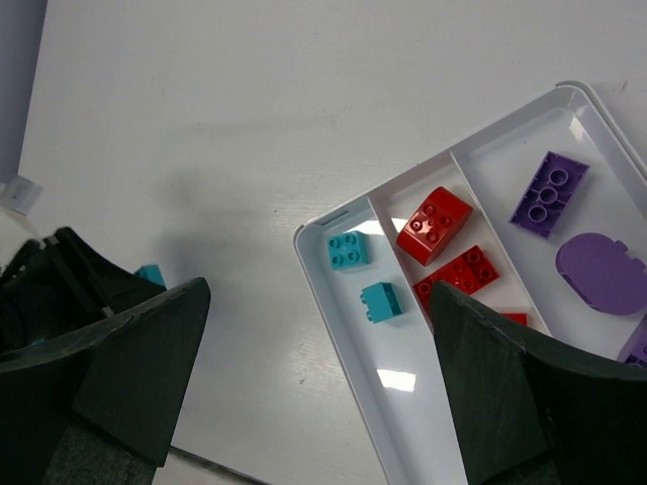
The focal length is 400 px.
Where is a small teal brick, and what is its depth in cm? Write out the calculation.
Location: (347, 248)
Opposite edges: (329, 254), (366, 246)
Apparent size = sqrt((366 - 329)^2 + (254 - 246)^2) = 38 px
Physical size ≈ 3.6 cm
Depth = focal length * physical size / apparent size = 400 * 3.6 / 38 = 37.9 cm
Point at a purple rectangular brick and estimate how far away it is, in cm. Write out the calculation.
Location: (560, 174)
Opposite edges: (529, 229), (568, 159)
Apparent size = sqrt((568 - 529)^2 + (229 - 159)^2) = 80 px
Physical size ≈ 6.1 cm
Depth = focal length * physical size / apparent size = 400 * 6.1 / 80 = 30.5 cm
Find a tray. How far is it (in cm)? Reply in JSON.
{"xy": [389, 359], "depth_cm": 36.0}
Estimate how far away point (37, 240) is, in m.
0.336
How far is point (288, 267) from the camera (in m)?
0.416
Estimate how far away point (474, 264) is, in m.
0.323
